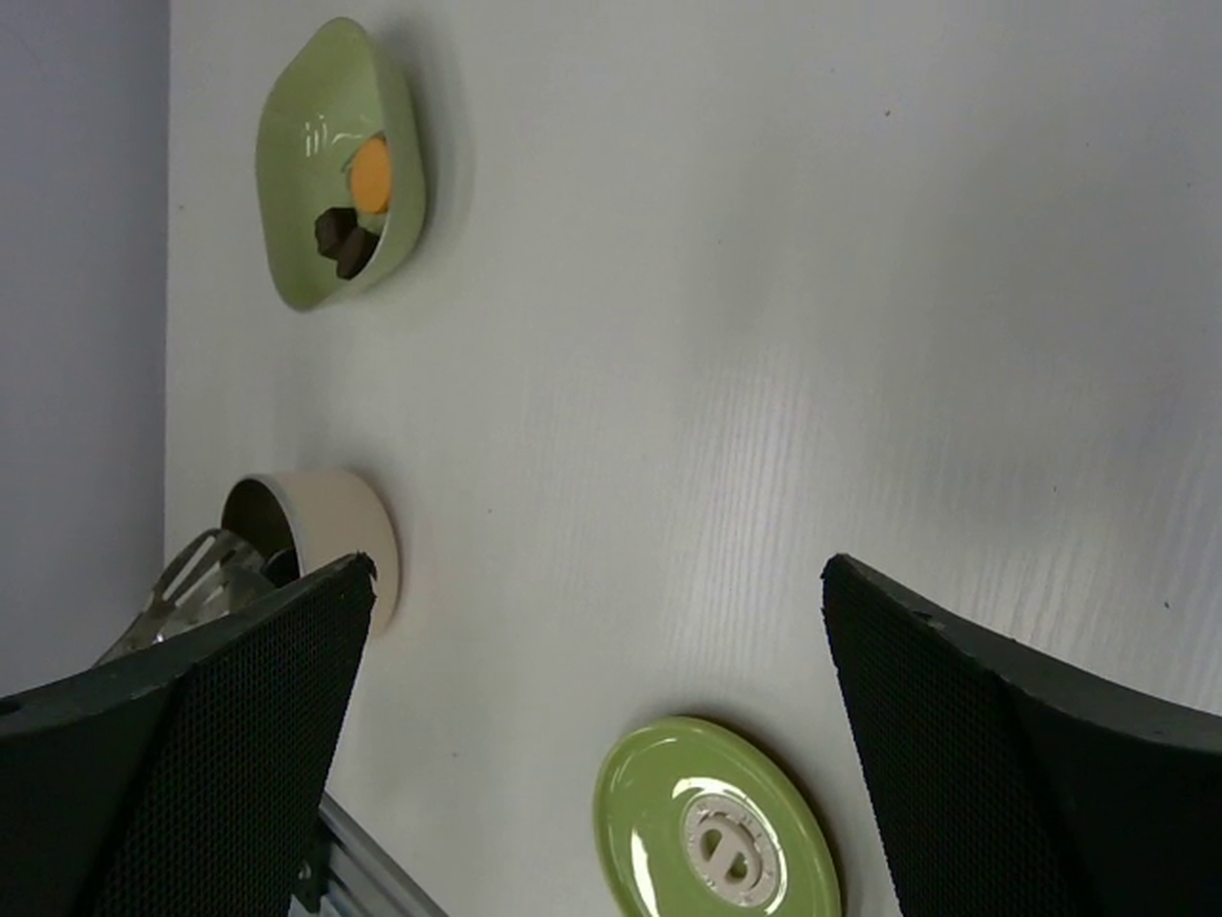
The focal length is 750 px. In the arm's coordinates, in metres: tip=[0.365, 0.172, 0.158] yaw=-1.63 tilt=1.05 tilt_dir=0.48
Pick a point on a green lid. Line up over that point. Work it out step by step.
Green lid: pixel (707, 831)
Going straight down, the gripper lands at: (869, 516)
Error right in the image ≈ -0.062 m
Error up in the image ≈ -0.132 m
Image right, in the arm's axes = (cos(yaw), sin(yaw)) = (cos(-1.63), sin(-1.63)) = (-0.059, -0.998)
Image up, in the arm's axes = (-sin(yaw), cos(yaw)) = (0.998, -0.059)
Move = error right · image right + error up · image up = -0.062 · (-0.059, -0.998) + (-0.132) · (0.998, -0.059) = (-0.128, 0.070) m
Target = tip + move = (0.365, 0.172) + (-0.128, 0.070) = (0.237, 0.242) m
Length of the move = √((-0.128)² + 0.070²) = 0.146 m
Lined up to begin with (within 0.02 m)? 0.146 ≥ 0.02, so no
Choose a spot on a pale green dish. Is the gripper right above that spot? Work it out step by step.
Pale green dish: pixel (340, 94)
Going straight down, the gripper lands at: (869, 516)
Error right in the image ≈ -0.318 m
Error up in the image ≈ 0.231 m
Image right, in the arm's axes = (cos(yaw), sin(yaw)) = (cos(-1.63), sin(-1.63)) = (-0.059, -0.998)
Image up, in the arm's axes = (-sin(yaw), cos(yaw)) = (0.998, -0.059)
Move = error right · image right + error up · image up = -0.318 · (-0.059, -0.998) + 0.231 · (0.998, -0.059) = (0.249, 0.304) m
Target = tip + move = (0.365, 0.172) + (0.249, 0.304) = (0.614, 0.476) m
Length of the move = √(0.249² + 0.304²) = 0.393 m
Lined up (within 0.02 m)? 0.393 ≥ 0.02, so no
